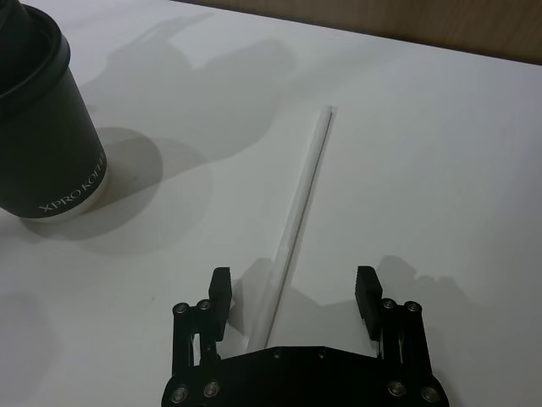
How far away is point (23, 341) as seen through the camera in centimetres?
17.0

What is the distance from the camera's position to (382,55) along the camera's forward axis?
1.014ft

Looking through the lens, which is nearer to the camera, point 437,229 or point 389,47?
point 437,229

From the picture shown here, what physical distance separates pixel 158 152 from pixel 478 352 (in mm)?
232

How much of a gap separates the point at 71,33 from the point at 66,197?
0.23 metres

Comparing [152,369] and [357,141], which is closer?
[152,369]

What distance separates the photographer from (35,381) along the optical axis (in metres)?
0.16

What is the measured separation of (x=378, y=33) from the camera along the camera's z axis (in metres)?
0.33

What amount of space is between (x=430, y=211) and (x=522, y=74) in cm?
19.1

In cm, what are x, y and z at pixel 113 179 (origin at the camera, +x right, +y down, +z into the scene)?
(-11.0, -1.7, 22.7)

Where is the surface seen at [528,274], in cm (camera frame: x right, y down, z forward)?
(15.1, 4.2, 19.4)

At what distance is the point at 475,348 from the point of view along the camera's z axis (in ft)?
0.56

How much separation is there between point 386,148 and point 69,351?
0.23m

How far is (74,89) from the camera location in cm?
16.6

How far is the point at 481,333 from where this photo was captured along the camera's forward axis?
175 mm

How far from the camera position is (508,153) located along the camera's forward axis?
24.8 centimetres

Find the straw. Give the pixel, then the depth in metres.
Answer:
(305, 196), 0.223 metres

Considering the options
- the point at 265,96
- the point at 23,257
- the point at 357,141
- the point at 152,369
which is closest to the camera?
the point at 152,369
